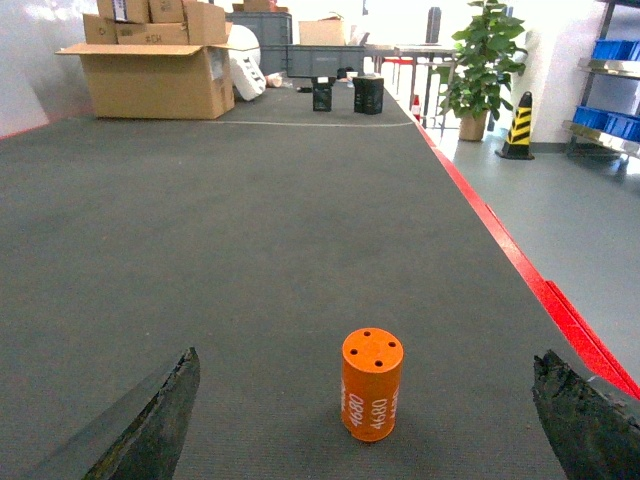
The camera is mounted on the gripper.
Operator: the orange cap, width
Reply in plain English.
Robot: 4.1cm, roughly.
Operator: The length of the orange cap is what? Reply in plain English.
Robot: 8.8cm, roughly.
